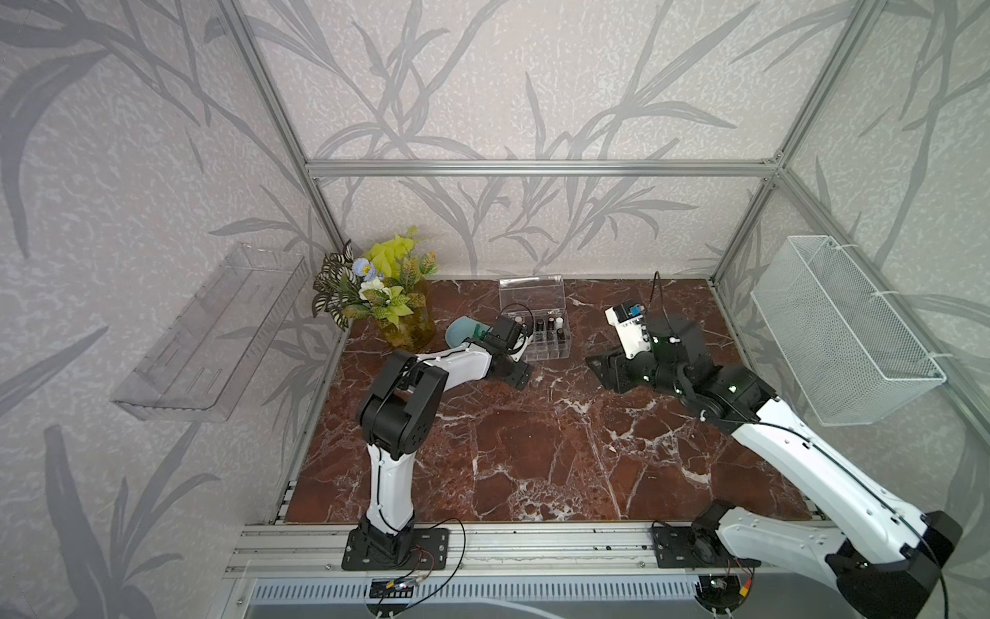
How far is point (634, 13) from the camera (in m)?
0.744
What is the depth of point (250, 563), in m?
0.737
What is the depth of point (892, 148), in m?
0.698
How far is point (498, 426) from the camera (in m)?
0.922
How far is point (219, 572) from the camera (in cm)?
72.1
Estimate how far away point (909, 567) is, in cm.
37.0
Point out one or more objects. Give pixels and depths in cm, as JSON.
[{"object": "aluminium front rail", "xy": [259, 548], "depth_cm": 76.7}, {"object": "white wire mesh basket", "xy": [857, 365], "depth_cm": 62.1}, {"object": "artificial flowers in yellow vase", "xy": [385, 284], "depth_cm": 89.8}, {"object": "clear acrylic lipstick organizer", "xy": [541, 298], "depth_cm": 118.3}]
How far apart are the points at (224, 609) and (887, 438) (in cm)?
126.6
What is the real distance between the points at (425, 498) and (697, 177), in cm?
103.5
